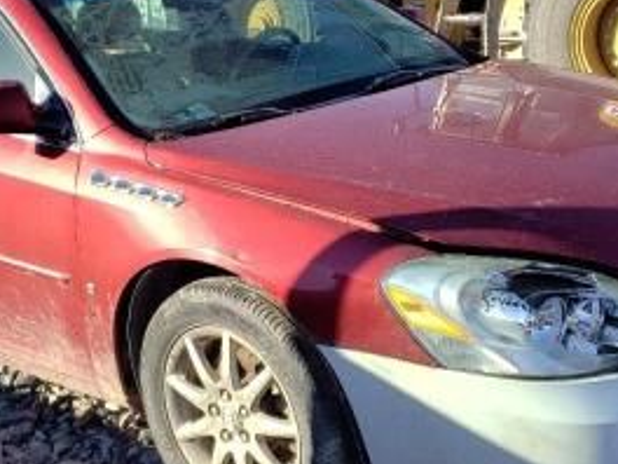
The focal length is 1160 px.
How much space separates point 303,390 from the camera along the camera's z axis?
2876 mm

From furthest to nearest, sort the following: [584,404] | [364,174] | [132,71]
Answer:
[132,71]
[364,174]
[584,404]

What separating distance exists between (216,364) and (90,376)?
1.86ft

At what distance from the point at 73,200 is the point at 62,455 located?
0.90 meters

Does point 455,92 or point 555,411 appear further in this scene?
point 455,92

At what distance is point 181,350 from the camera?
3.16m

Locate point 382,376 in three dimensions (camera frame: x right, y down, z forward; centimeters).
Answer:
(17, 34, 274)

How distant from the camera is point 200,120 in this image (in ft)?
11.2

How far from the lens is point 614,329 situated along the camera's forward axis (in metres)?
2.64

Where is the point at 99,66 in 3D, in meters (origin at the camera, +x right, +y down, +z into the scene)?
(-0.65, -0.51, 3.55)

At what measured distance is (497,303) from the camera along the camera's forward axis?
8.63 ft

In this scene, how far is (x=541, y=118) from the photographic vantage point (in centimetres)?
345

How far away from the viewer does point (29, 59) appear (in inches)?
141

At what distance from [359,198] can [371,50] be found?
51.3 inches

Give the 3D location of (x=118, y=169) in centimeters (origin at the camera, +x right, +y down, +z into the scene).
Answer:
(-54, -17, 325)

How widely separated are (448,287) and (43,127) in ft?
4.68

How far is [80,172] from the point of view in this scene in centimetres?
333

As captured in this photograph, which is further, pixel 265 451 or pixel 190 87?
pixel 190 87

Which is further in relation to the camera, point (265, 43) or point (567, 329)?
point (265, 43)

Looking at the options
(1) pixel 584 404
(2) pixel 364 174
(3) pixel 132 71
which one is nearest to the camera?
(1) pixel 584 404

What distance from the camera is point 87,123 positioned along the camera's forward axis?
3.37m

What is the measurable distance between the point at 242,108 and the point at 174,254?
638 mm

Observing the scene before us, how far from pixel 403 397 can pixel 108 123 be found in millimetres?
1240
